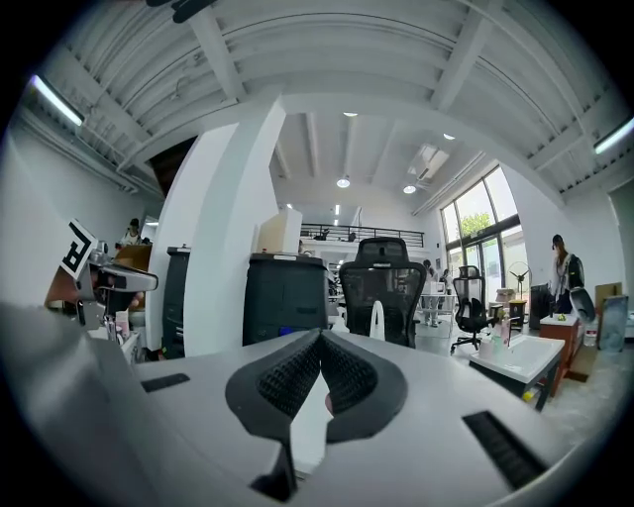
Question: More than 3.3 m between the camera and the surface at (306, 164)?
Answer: yep

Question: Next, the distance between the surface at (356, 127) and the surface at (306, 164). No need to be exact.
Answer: 2.6 m

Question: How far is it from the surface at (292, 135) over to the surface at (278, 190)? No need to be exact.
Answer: 2.6 m

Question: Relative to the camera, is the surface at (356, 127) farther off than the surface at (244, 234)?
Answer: yep

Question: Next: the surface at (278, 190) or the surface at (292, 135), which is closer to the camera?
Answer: the surface at (292, 135)

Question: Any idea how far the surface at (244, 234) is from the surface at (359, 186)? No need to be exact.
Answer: 6.9 m

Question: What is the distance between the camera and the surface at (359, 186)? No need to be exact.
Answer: 6.5 m

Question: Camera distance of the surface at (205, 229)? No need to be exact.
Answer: 0.6 m

